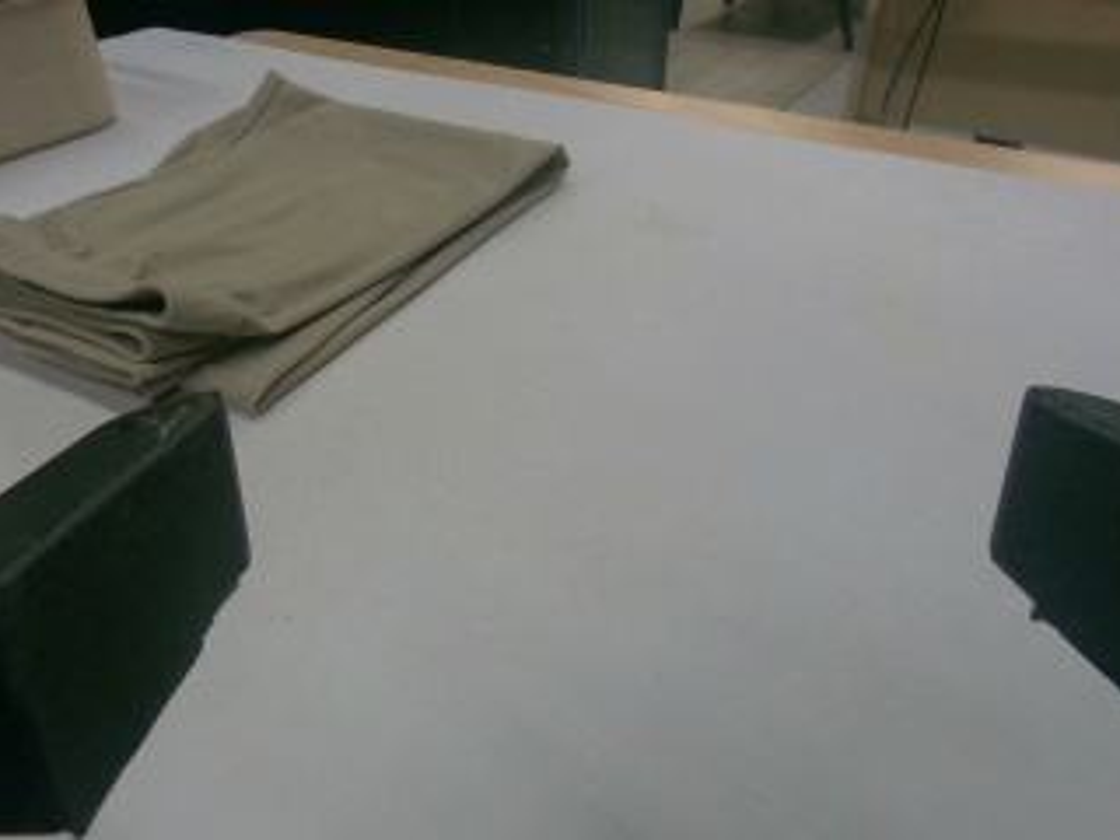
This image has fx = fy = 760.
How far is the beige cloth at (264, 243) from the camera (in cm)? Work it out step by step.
Physical size ≈ 23.2 cm
Opposite edges: (19, 339), (528, 141)
Apparent size = √((528 − 19)² + (339 − 141)²) = 546 px
Depth = focal length × physical size / apparent size = 760 × 23.2 / 546 = 32.3 cm
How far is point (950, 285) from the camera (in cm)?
30.0
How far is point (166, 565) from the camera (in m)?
0.073
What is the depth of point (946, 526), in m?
0.202
